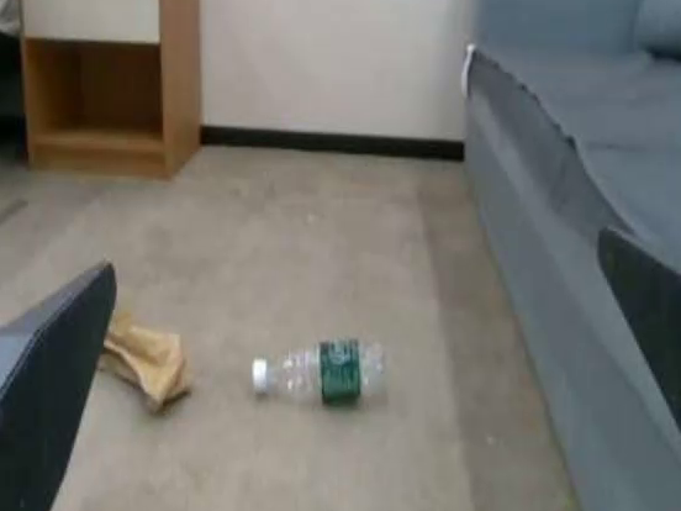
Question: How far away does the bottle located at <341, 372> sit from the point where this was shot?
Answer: 81.0cm.

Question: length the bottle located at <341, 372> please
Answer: 18.3cm.

